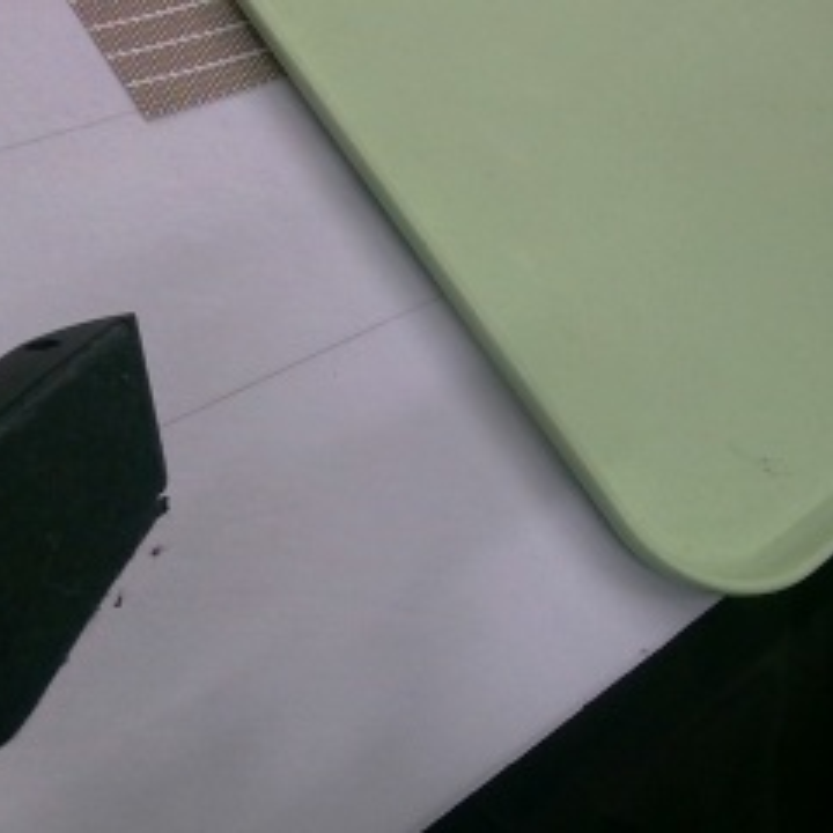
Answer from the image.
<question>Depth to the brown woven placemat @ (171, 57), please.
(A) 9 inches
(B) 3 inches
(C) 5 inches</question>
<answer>A</answer>
